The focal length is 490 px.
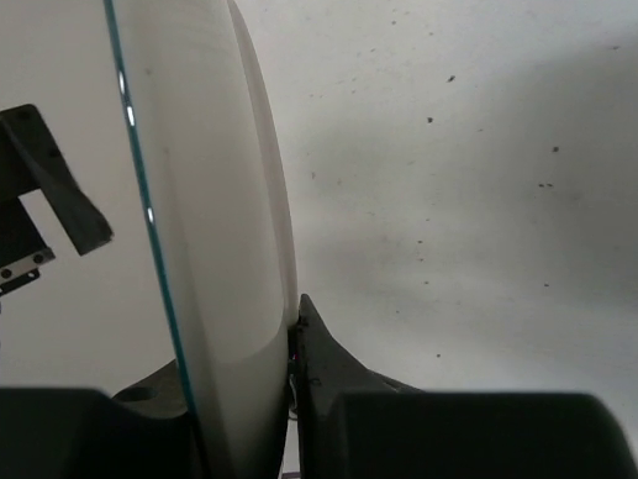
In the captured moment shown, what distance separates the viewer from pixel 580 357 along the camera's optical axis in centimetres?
30.4

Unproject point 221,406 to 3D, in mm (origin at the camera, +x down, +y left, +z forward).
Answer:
(22, 13, 63)

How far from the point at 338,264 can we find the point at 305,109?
0.164 meters

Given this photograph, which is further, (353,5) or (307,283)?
(307,283)

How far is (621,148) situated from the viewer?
10.00 inches

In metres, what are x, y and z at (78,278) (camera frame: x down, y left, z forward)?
(0.069, 0.423, 0.827)

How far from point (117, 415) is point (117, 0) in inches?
2.20

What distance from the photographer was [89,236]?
0.271 m

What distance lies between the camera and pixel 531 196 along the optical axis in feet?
0.999

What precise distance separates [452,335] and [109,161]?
0.699 meters

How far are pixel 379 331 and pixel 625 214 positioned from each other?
265 millimetres

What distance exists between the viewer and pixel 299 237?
0.571m

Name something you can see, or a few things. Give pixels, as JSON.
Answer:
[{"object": "plate", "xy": [211, 229]}]

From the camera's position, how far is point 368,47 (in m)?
0.391

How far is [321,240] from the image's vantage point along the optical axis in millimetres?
531

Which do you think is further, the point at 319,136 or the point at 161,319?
the point at 161,319

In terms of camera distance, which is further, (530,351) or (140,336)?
(140,336)

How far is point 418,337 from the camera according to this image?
43.4cm
